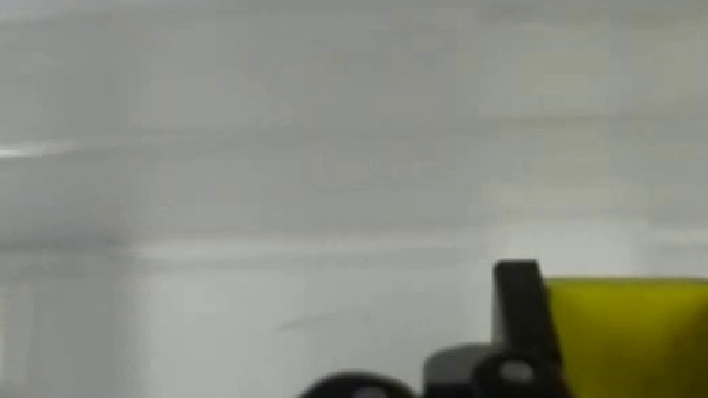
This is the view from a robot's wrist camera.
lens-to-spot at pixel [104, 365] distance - 23 cm
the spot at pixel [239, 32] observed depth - 24 cm
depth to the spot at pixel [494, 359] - 13 cm
